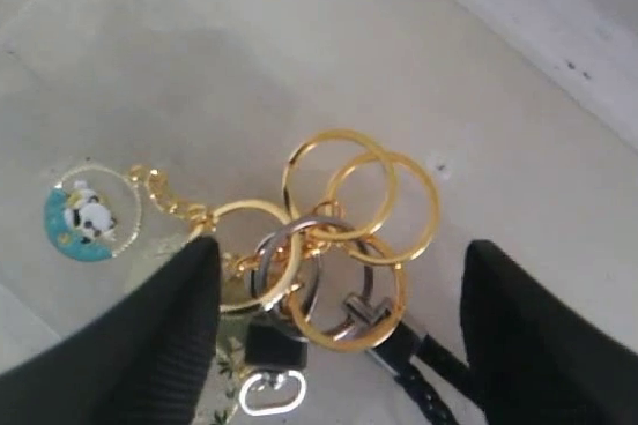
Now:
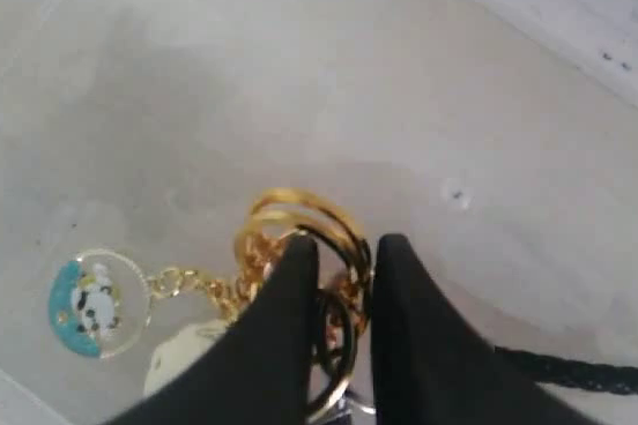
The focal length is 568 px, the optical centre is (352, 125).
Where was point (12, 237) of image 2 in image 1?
[19, 162]
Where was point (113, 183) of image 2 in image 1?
[119, 124]
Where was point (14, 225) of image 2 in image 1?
[23, 151]
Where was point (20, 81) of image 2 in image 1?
[43, 22]
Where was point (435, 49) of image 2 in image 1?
[422, 40]
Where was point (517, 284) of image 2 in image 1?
hidden
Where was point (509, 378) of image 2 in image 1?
on the gripper
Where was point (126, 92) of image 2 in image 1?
[140, 44]
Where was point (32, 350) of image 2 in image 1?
[27, 266]
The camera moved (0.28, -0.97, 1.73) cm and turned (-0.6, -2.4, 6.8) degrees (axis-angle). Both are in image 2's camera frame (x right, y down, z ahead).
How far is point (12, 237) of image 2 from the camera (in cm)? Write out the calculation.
In image 1: (19, 162)
Lens distortion: small
Without the rotation = (19, 162) rotated by (0.6, 2.4, -6.8) degrees = (57, 192)
Disparity in x = 57 - 12 = 45 px
Pixels from centre = 57 - 352 = -295 px
Depth = (focal length * move right - pixels from centre * move ahead) / disparity = (568 * 0.28 - (-295) * 1.73) / 45 = (159.04 - (-510.35)) / 45 = 669.39 / 45 = 14.9 cm
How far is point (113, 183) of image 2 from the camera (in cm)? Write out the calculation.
In image 1: (119, 124)
Lens distortion: small
Without the rotation = (119, 124) rotated by (0.6, 2.4, -6.8) degrees = (147, 144)
Disparity in y = 144 - 183 = -39 px
Pixels from centre = 144 - 125 = 19 px
Depth = (focal length * move down - pixels from centre * move ahead) / disparity = (568 * (-0.97) - 19 * 1.73) / (-39) = (-550.96 - 32.87) / (-39) = -583.83 / (-39) = 15.0 cm
